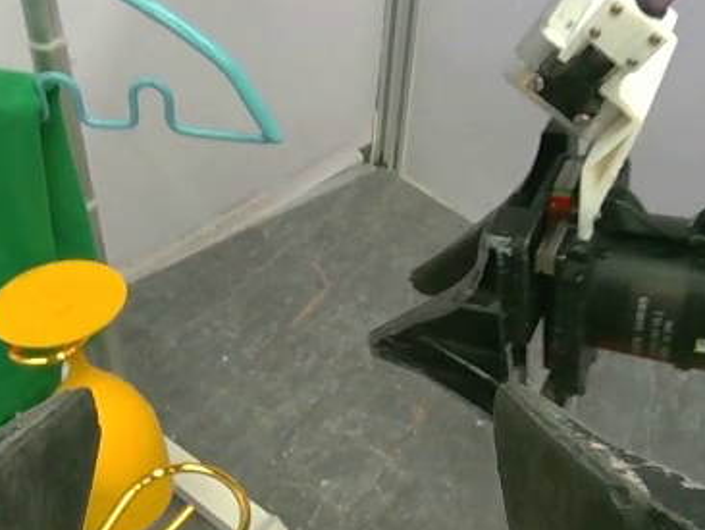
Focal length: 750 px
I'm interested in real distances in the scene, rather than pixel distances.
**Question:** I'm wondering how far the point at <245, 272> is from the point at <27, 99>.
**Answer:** 494mm

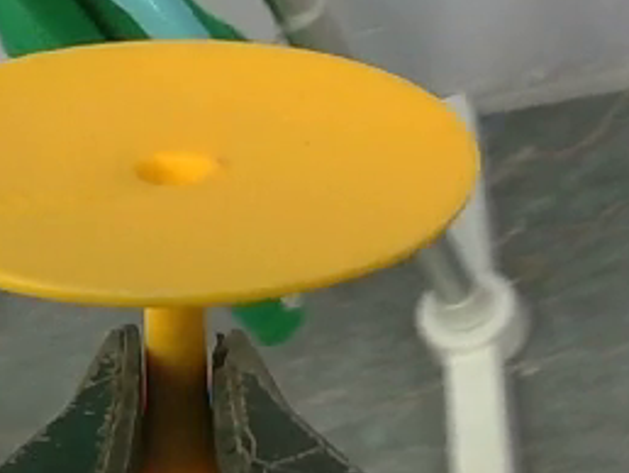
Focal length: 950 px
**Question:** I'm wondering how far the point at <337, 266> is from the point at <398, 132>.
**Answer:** 32mm

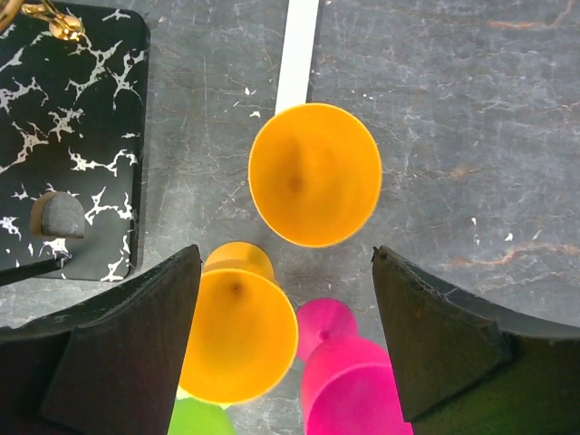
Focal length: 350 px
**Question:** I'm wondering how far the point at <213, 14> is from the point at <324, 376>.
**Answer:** 353mm

